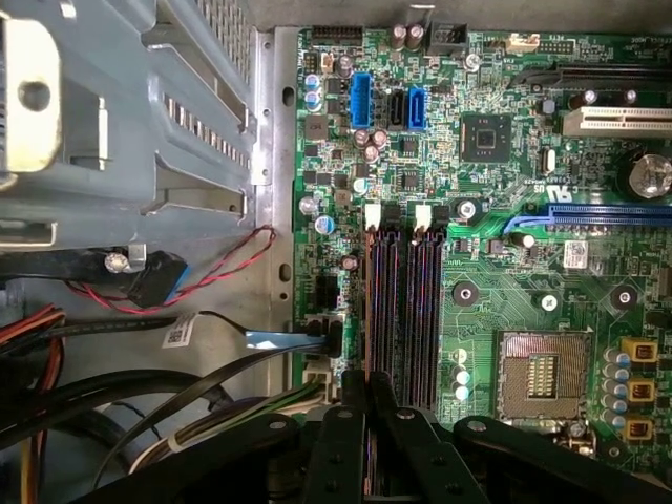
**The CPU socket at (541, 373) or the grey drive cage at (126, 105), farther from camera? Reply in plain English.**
The CPU socket lies farther out.

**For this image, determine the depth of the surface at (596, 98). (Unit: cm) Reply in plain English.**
Close to 17.9 cm.

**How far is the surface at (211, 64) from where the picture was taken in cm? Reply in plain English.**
Somewhere near 12.8 cm.

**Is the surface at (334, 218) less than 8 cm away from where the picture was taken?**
No

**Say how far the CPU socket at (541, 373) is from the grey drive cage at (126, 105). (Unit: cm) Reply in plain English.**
Just about 19.7 cm.

